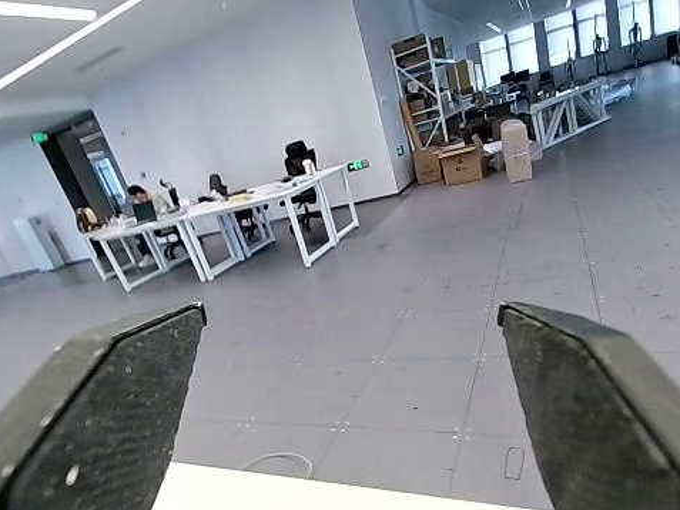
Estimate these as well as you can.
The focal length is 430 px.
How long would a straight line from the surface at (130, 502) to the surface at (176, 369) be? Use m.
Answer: roughly 0.026 m
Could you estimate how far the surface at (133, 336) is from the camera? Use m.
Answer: roughly 0.075 m
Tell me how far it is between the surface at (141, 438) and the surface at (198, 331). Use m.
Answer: roughly 0.028 m
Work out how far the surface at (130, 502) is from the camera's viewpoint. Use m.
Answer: roughly 0.071 m
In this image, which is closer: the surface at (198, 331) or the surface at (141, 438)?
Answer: the surface at (141, 438)
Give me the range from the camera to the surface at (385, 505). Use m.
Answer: roughly 0.428 m
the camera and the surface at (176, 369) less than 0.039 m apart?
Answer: no
